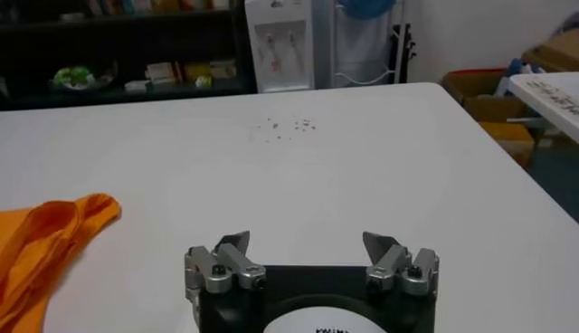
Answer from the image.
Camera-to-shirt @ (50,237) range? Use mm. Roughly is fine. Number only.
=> 325
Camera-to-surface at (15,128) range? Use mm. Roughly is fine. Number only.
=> 625
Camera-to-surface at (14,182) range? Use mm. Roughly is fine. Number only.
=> 461
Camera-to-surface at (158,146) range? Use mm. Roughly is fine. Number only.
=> 510
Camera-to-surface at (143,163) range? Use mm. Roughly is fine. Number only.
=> 471
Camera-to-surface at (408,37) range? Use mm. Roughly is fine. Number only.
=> 1598
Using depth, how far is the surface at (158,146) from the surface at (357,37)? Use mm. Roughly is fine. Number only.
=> 1558
